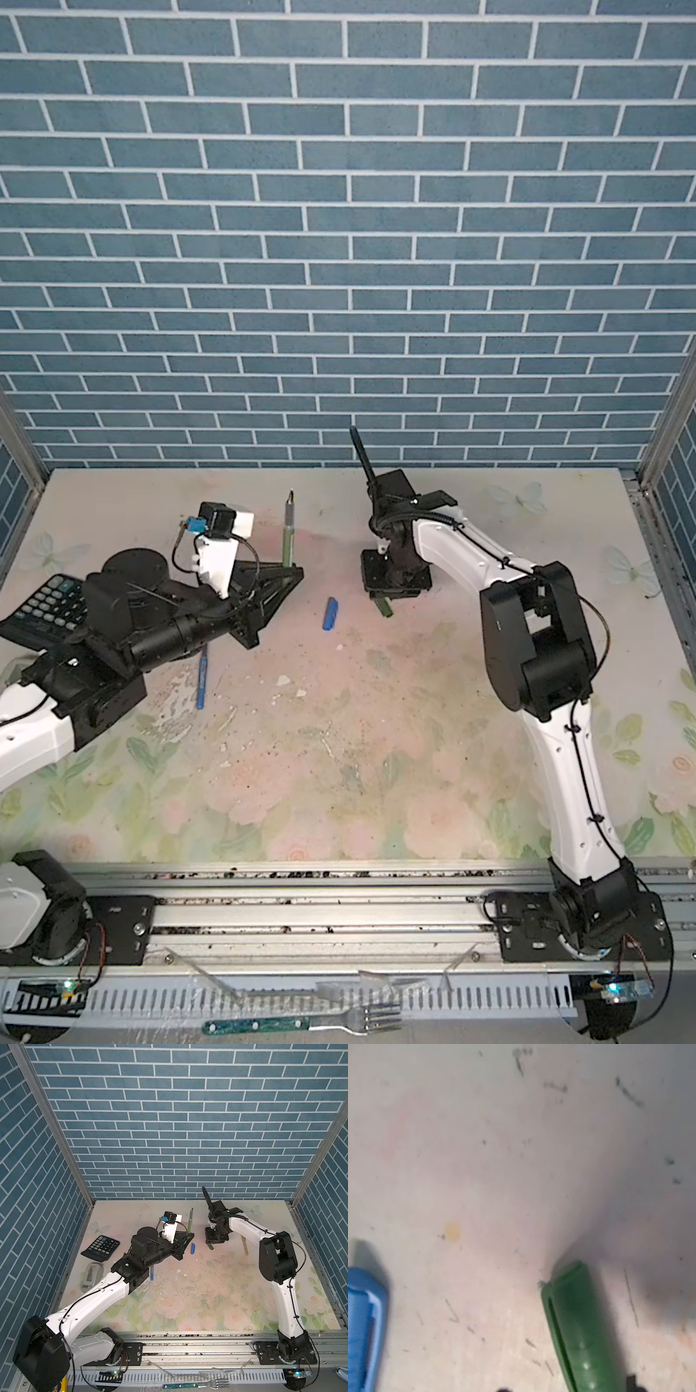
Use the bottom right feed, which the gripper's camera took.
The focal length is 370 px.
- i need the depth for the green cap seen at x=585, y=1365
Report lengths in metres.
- 0.109 metres
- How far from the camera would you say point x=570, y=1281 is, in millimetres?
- 107 millimetres
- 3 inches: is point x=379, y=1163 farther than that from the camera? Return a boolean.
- true
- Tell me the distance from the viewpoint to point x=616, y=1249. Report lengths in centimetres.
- 10.7 centimetres
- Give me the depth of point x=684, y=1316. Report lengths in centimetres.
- 10.6 centimetres
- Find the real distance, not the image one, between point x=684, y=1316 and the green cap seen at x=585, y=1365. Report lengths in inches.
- 1.3 inches
